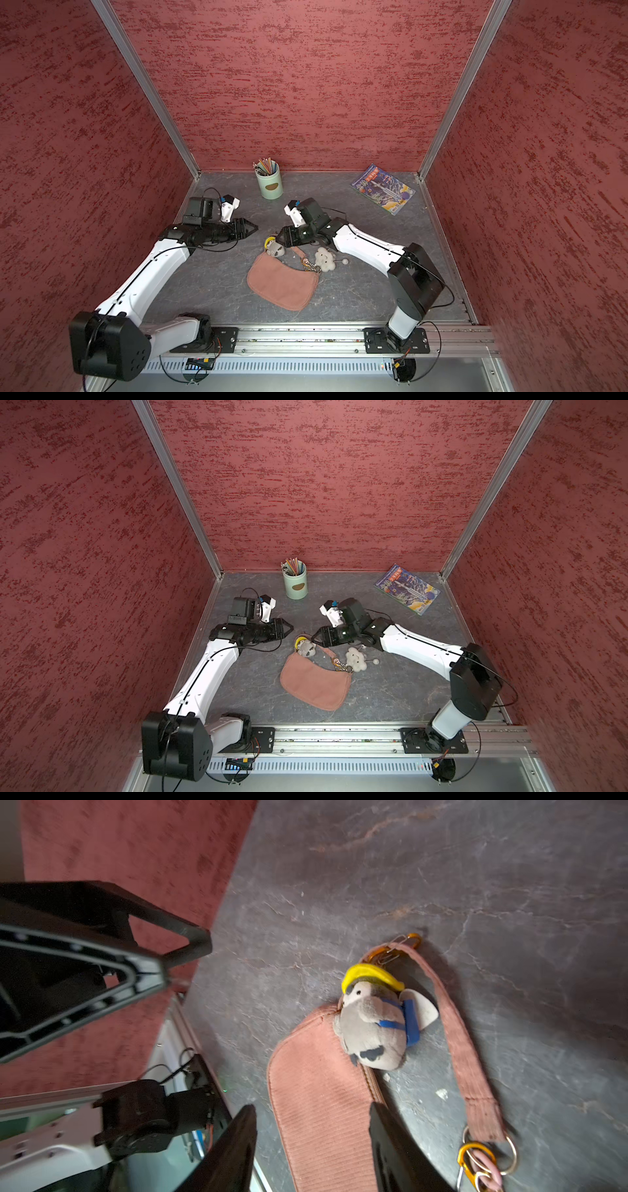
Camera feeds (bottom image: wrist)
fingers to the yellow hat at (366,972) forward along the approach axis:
12 cm.
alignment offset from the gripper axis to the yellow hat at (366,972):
Right 5 cm and up 1 cm.
